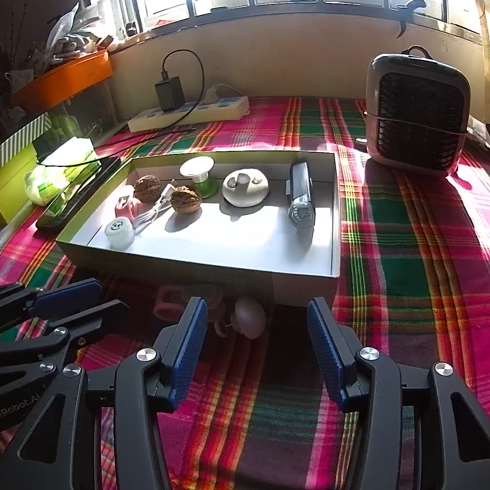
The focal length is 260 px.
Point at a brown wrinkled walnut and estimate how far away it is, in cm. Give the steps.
Position in the image: (184, 201)
Opposite edges: (174, 190), (194, 211)
Span in pixels = sqrt((194 - 174)^2 + (211 - 190)^2) = 29 px
Real span ≈ 2.7 cm
Distance from the camera = focal length * real span / span in pixels = 260 * 2.7 / 29 = 24.2 cm
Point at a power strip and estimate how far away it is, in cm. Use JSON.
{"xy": [234, 107], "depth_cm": 41.5}
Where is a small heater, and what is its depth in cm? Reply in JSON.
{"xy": [416, 97], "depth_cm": 19.5}
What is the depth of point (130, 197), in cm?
25.1
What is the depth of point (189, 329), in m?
0.09
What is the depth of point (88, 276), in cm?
20.7
